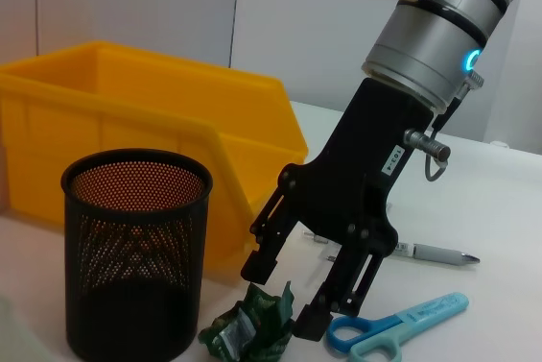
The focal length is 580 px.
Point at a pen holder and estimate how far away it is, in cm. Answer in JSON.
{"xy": [135, 217], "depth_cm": 30.0}
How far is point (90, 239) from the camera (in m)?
0.310
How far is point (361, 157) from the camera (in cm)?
32.4
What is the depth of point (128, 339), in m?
0.330
